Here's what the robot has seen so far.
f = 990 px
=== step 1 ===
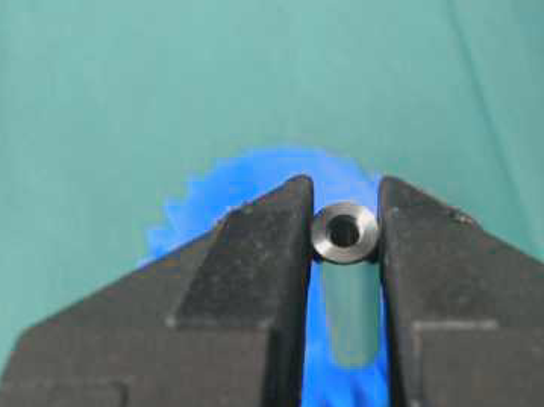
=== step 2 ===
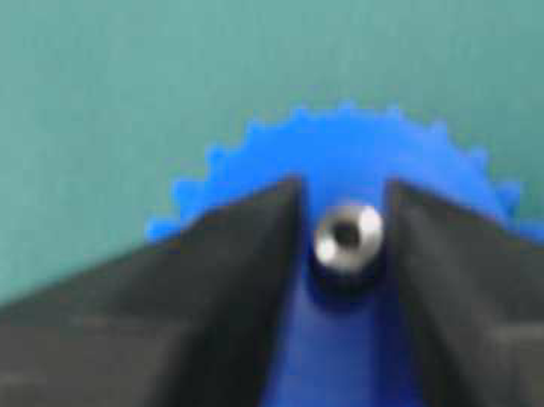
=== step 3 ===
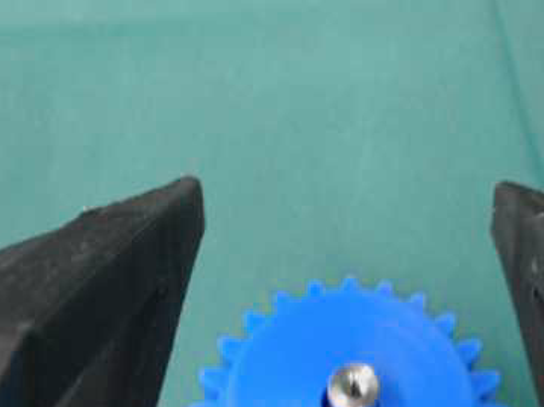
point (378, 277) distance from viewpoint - 29.6 centimeters.
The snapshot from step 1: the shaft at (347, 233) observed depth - 14.9 centimeters.
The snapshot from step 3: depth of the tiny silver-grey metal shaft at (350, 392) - 22.4 centimeters.
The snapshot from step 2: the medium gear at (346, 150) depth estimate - 17.8 centimeters.
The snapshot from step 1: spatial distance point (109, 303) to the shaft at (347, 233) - 5.6 centimeters.
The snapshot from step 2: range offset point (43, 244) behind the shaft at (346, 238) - 6.3 centimeters.
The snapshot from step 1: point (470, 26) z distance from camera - 34.3 centimeters.
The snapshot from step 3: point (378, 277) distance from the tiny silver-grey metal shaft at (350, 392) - 7.6 centimeters.
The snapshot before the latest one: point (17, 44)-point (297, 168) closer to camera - Point (297, 168).
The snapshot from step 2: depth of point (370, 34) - 24.0 centimeters.
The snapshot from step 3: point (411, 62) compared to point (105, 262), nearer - Point (105, 262).
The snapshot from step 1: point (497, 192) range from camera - 30.7 centimeters.
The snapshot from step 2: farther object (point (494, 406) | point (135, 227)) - Point (135, 227).
